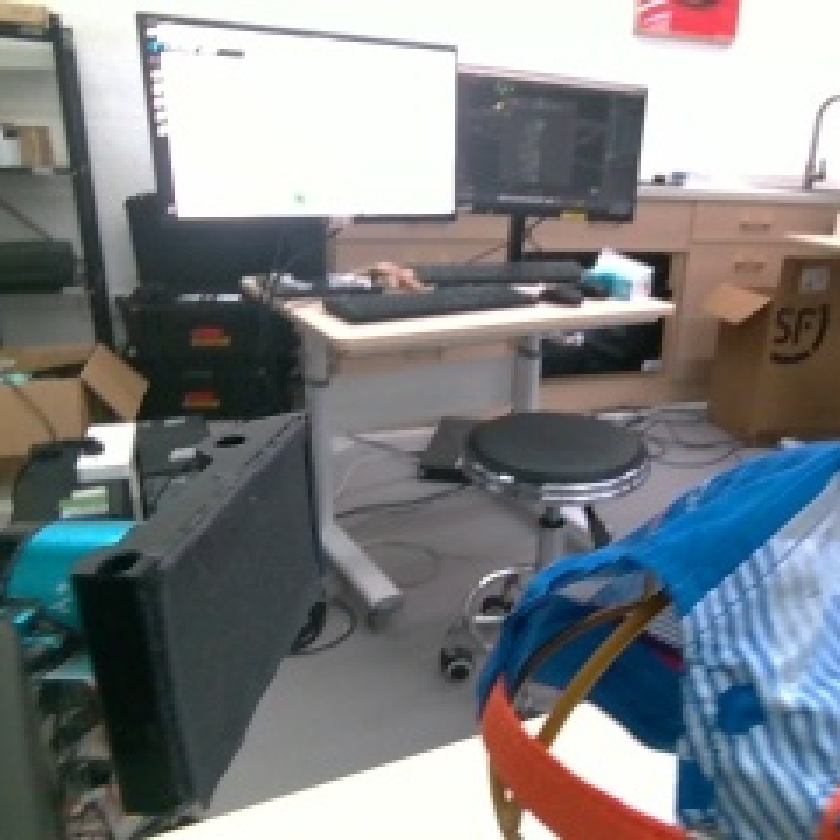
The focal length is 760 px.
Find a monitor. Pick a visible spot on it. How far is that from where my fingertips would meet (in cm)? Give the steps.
Where the fingertips would meet: pixel (608, 462), depth ~ 11.2 cm
Monitor: pixel (306, 117), depth ~ 147.0 cm
Forward = object depth - fingertip depth = 147.0 - 11.2 = 135.8 cm
Right of the fingertips ~ -45.8 cm
Down from the fingertips ~ -59.0 cm
Total distance = sqrt(forward**2 + right**2 + down**2) = sqrt(135.8**2 + (-45.8)**2 + (-59.0)**2) = 155.0 cm
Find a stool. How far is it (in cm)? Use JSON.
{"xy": [551, 460], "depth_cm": 121.8}
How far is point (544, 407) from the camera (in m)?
2.801
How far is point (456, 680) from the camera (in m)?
1.467
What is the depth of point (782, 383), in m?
2.556
